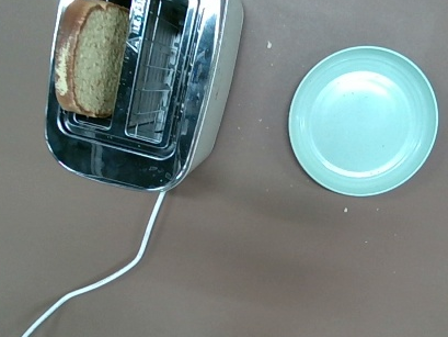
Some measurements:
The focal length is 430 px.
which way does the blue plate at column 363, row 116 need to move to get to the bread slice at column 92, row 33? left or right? left
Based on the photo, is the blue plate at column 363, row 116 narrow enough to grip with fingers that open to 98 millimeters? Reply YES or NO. NO
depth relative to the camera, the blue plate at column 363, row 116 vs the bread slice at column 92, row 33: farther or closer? farther
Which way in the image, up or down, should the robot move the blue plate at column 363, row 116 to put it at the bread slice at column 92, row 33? up
